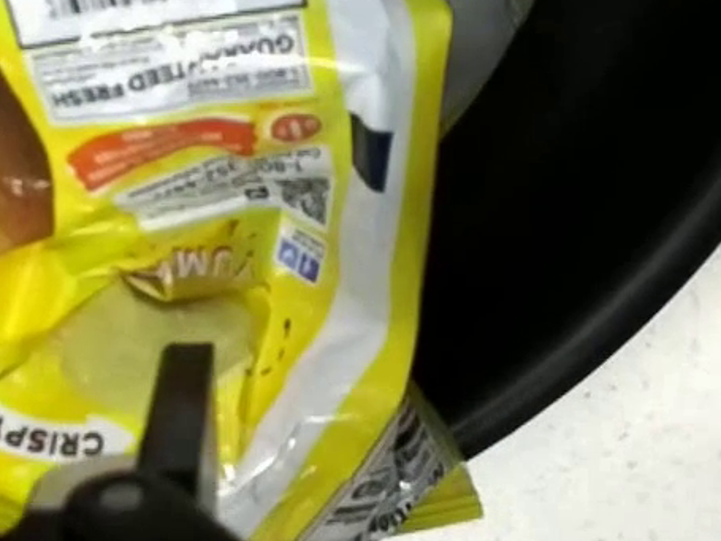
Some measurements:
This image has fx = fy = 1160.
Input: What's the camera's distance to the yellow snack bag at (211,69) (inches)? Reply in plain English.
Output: The depth of the yellow snack bag at (211,69) is 6.7 in.
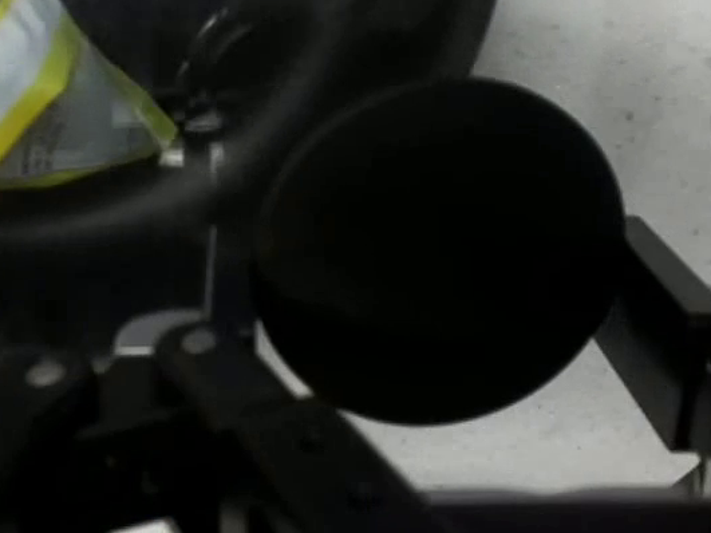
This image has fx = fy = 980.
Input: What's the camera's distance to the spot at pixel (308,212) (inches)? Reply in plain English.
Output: The depth of the spot at pixel (308,212) is 5.9 in.
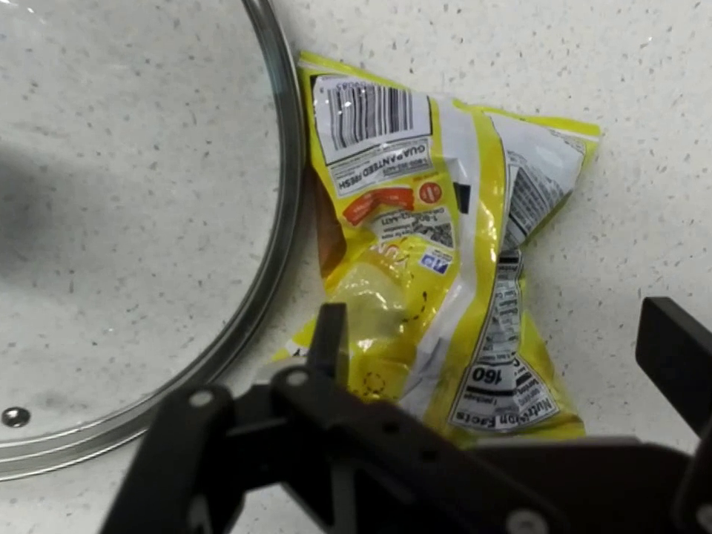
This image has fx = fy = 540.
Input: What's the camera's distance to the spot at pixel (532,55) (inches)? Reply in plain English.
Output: The depth of the spot at pixel (532,55) is 8.8 in.
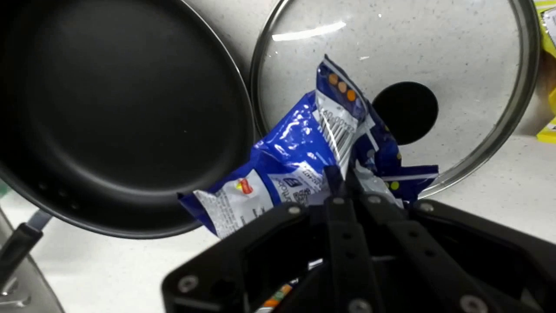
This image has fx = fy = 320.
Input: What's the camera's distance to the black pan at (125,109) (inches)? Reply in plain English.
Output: The depth of the black pan at (125,109) is 13.7 in.
